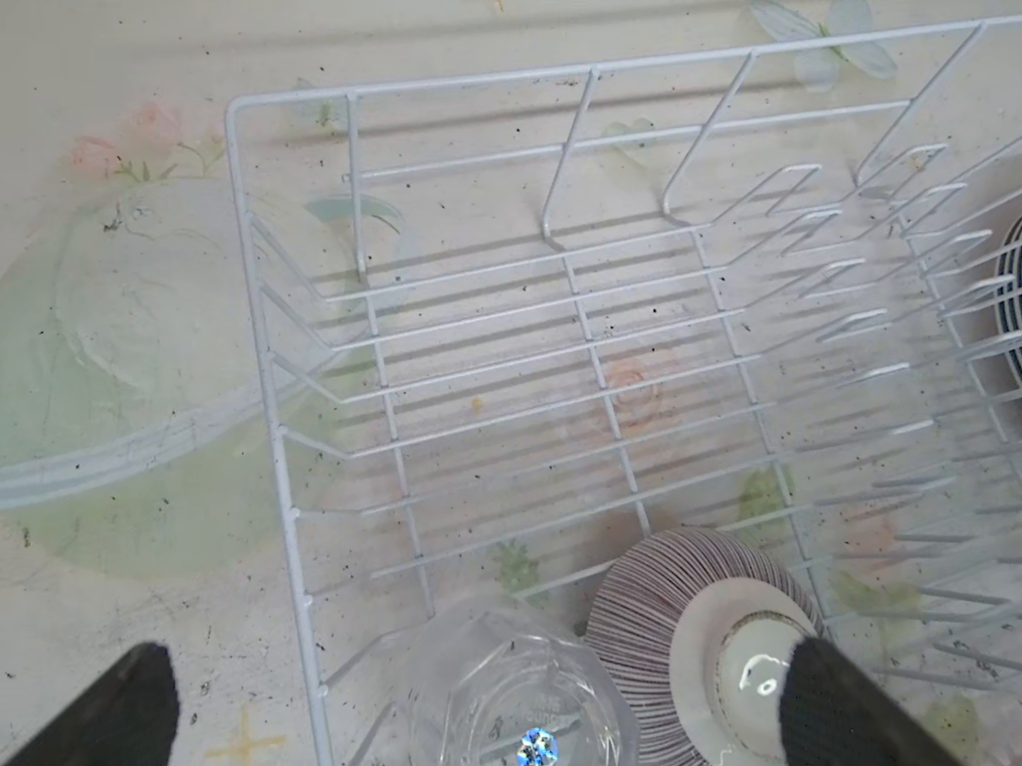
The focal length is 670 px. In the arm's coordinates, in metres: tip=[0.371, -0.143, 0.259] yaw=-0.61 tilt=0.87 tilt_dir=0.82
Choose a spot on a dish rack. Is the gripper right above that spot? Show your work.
Dish rack: pixel (657, 313)
Spot straight below the gripper: (396, 628)
Offset right in the picture ~ 0.147 m
Offset up in the picture ~ 0.156 m
Picture right, in the arm's axes = (cos(yaw), sin(yaw)) = (cos(-0.61), sin(-0.61)) = (0.820, -0.573)
Picture up, in the arm's axes = (-sin(yaw), cos(yaw)) = (0.573, 0.820)
Move = offset right * picture right + offset up * picture up = 0.147 * (0.820, -0.573) + 0.156 * (0.573, 0.820) = (0.210, 0.044) m
New position = tip + move = (0.371, -0.143) + (0.210, 0.044) = (0.581, -0.099) m
Length of the move = sqrt(0.210**2 + 0.044**2) = 0.215 m
Lined up (within 0.02 m)? 0.215 >= 0.02, so no
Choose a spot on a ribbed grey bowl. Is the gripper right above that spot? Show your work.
Ribbed grey bowl: pixel (670, 566)
Spot straight below the gripper: (396, 628)
Offset right in the picture ~ 0.115 m
Offset up in the picture ~ 0.023 m
Picture right, in the arm's axes = (cos(yaw), sin(yaw)) = (cos(-0.61), sin(-0.61)) = (0.820, -0.573)
Picture up, in the arm's axes = (-sin(yaw), cos(yaw)) = (0.573, 0.820)
Move = offset right * picture right + offset up * picture up = 0.115 * (0.820, -0.573) + 0.023 * (0.573, 0.820) = (0.107, -0.047) m
New position = tip + move = (0.371, -0.143) + (0.107, -0.047) = (0.478, -0.190) m
Length of the move = sqrt(0.107**2 + (-0.047)**2) = 0.117 m
Lined up (within 0.02 m)? 0.117 >= 0.02, so no
